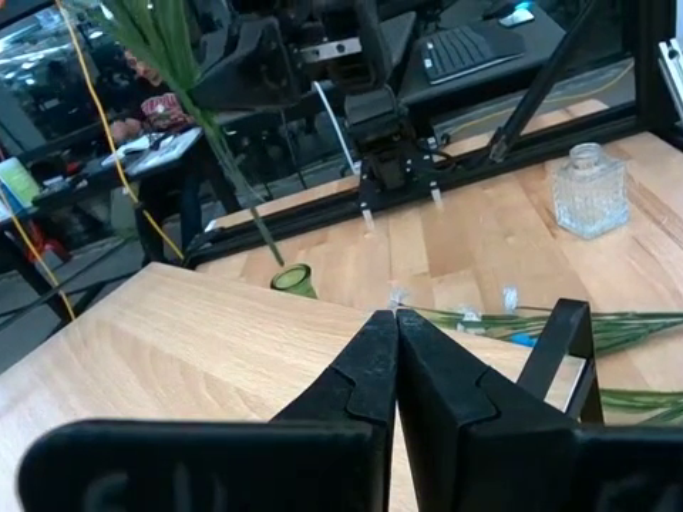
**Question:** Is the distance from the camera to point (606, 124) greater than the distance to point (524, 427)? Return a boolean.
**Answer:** True

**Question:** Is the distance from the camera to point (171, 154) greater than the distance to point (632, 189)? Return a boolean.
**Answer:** True

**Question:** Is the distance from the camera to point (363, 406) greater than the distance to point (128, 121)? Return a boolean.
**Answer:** False

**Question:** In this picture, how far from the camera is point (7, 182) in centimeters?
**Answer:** About 224.3 centimetres

